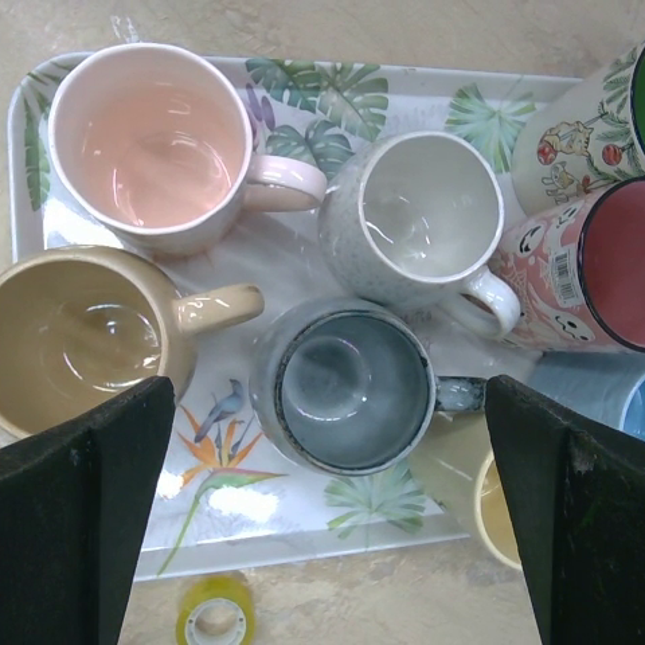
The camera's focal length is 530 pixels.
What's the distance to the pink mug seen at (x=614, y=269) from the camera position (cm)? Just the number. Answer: 31.8
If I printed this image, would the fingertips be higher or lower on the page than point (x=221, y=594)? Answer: higher
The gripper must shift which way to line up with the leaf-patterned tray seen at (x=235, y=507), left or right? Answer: left
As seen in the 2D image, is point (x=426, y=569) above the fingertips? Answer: no
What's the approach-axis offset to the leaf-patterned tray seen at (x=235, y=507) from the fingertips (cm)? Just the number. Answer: 3.8
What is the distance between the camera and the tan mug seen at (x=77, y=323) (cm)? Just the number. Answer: 28.8
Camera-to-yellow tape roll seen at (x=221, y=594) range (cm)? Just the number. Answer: 31.7
